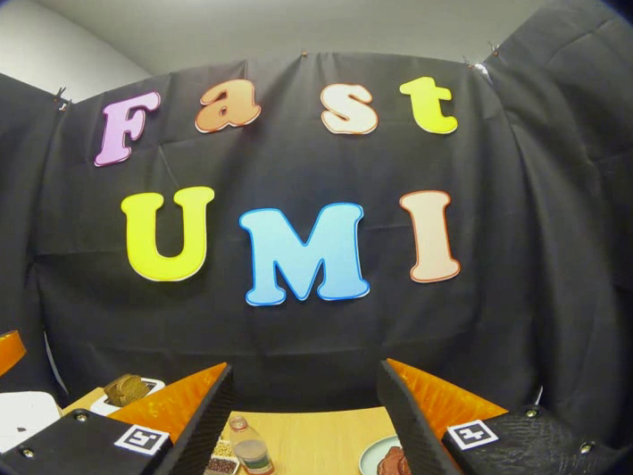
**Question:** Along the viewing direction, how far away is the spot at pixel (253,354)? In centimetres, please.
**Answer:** around 76.6 cm

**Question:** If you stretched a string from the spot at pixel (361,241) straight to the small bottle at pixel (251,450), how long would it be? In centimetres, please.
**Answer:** around 65.6 cm

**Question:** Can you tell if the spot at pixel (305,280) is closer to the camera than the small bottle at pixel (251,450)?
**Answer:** no

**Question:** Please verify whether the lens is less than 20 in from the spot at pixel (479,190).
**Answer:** no

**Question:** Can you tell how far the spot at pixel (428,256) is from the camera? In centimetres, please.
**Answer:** around 80.9 cm

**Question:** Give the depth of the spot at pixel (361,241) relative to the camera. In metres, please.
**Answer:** around 0.818 m

